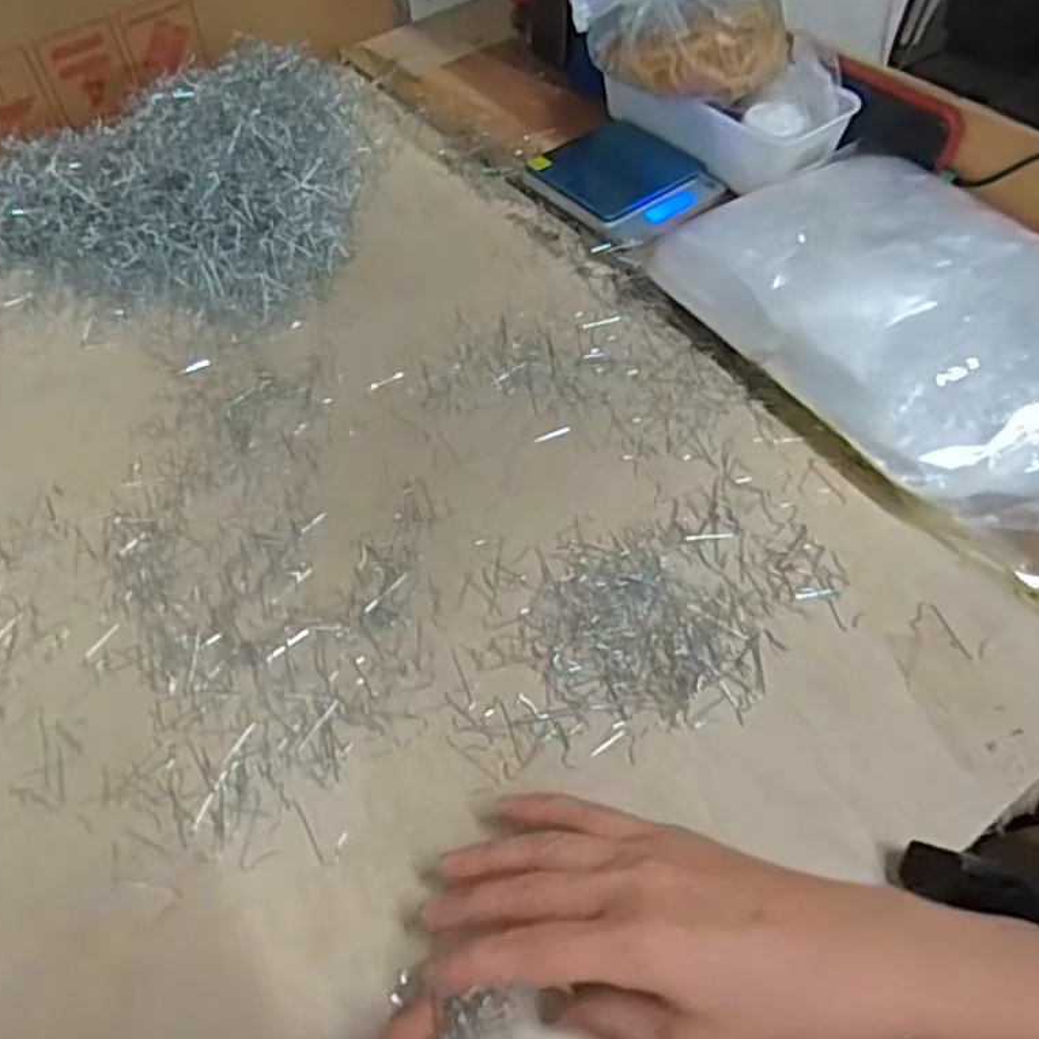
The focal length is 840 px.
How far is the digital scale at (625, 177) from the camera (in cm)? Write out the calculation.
Edges: (523, 176), (725, 193)
Physical size ≈ 16.0 cm
Size in the image = √((725 - 523)² + (193 - 176)²) = 203 px
Depth = focal length × physical size / size in the image = 840 × 16.0 / 203 = 66.2 cm
